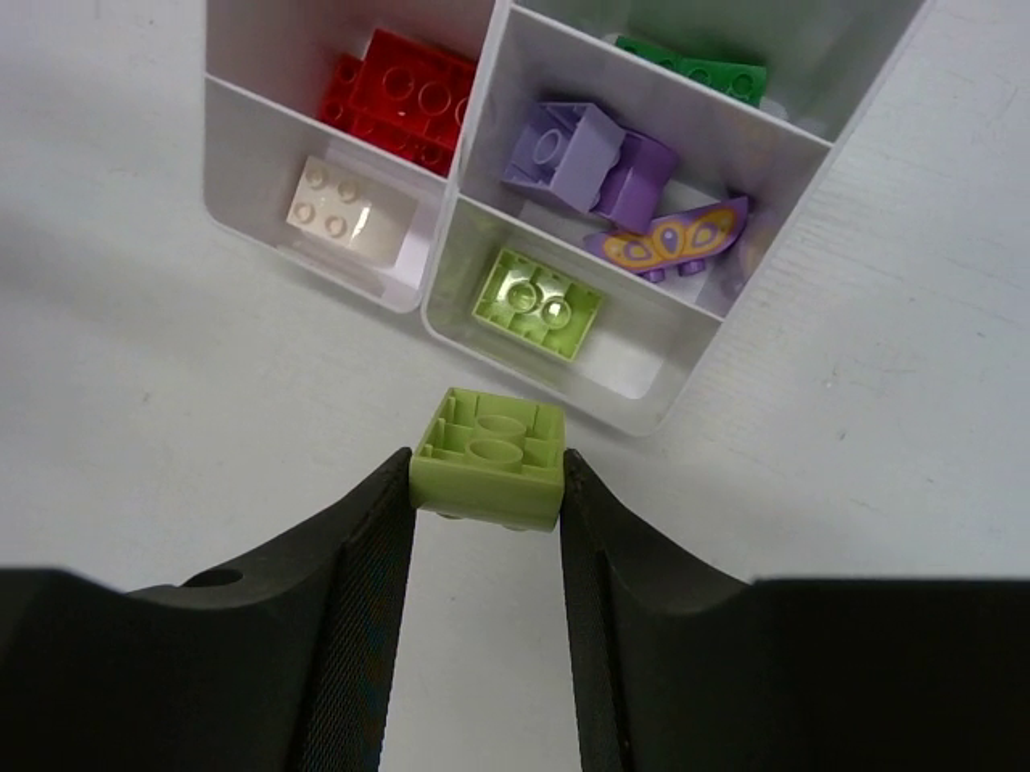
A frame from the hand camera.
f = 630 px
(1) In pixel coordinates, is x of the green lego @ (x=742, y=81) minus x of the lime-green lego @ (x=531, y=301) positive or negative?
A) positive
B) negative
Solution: A
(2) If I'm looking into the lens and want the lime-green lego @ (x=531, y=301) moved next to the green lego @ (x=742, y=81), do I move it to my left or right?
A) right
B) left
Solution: B
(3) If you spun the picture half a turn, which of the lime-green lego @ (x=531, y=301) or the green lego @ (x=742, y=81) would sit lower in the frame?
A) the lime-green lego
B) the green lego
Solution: B
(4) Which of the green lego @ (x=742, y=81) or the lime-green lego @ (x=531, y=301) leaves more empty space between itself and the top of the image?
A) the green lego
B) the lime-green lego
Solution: B
